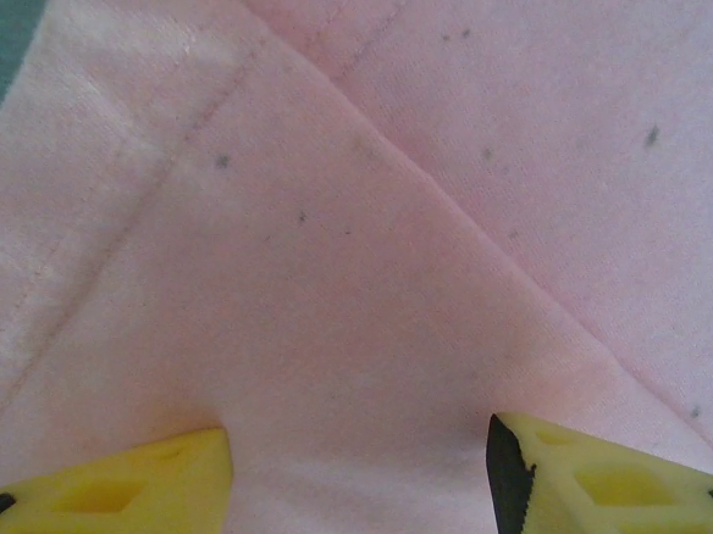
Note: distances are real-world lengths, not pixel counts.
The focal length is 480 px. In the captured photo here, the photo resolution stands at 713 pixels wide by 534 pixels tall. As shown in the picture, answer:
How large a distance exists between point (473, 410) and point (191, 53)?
85 mm

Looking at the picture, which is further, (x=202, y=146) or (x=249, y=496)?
(x=249, y=496)

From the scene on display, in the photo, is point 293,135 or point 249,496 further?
point 249,496

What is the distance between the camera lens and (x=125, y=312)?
0.08 m

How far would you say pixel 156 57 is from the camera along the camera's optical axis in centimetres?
7.1

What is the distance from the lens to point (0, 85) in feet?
0.23

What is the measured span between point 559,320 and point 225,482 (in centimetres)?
7.3

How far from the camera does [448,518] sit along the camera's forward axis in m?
0.11

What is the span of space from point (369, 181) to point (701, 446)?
10.3 centimetres

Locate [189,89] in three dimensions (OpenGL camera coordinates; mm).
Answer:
(-26, 28, -73)

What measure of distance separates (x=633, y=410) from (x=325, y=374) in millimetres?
70

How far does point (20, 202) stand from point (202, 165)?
29mm

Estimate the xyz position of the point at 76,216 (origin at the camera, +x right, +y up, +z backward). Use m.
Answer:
(-0.046, 0.008, -0.077)

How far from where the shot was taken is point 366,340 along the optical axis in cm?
9.2

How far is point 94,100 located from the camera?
0.07 m

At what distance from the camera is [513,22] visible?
77 millimetres

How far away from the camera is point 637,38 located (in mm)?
80

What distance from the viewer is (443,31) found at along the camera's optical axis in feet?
0.25

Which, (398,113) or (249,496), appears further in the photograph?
(249,496)

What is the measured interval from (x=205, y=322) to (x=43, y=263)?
2.8 centimetres

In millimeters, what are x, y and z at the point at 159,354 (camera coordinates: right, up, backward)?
(-36, -16, -87)
